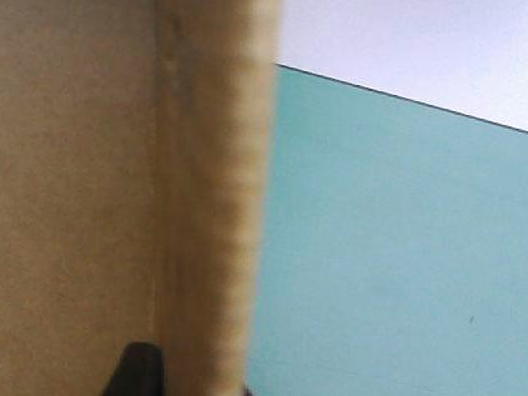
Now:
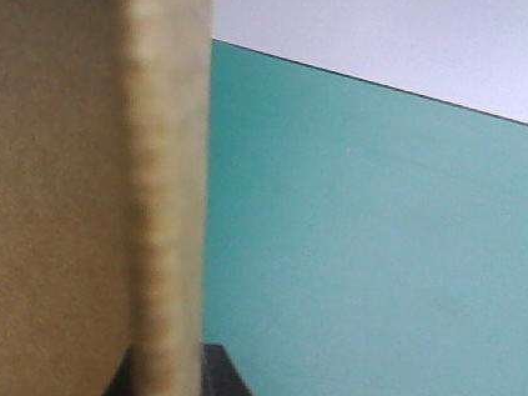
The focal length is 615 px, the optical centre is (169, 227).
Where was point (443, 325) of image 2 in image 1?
[386, 308]
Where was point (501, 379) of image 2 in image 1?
[439, 358]
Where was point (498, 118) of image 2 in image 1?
[441, 110]
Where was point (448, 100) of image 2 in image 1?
[394, 93]
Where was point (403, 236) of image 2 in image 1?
[350, 224]
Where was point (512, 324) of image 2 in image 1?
[450, 306]
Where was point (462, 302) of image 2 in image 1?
[404, 287]
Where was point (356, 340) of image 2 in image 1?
[305, 324]
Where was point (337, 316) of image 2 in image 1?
[287, 302]
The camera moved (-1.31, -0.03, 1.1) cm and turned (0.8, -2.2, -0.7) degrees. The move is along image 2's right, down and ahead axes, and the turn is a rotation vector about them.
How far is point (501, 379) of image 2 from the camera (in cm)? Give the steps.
Match in image 1: (439, 358)
Lens distortion: small
Corrected for the turn = (439, 358) rotated by (-0.8, 2.2, 0.7) degrees = (467, 373)
Parallax in x = 467 - 501 = -34 px
Pixels from centre = 467 - 169 = 298 px
Depth = (focal length × move right - pixels from centre × move ahead) / parallax = (615 × (-1.31) - 298 × 1.1) / (-34) = (-805.65 - 327.8) / (-34) = -1133.45 / (-34) = 33.3 cm
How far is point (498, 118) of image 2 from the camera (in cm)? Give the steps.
Match in image 1: (441, 110)
Lens distortion: small
Corrected for the turn = (441, 110) rotated by (-0.8, 2.2, 0.7) degrees = (470, 120)
Parallax in x = 470 - 498 = -28 px
Pixels from centre = 470 - 169 = 301 px
Depth = (focal length × move right - pixels from centre × move ahead) / parallax = (615 × (-1.31) - 301 × 1.1) / (-28) = (-805.65 - 331.1) / (-28) = -1136.75 / (-28) = 40.6 cm
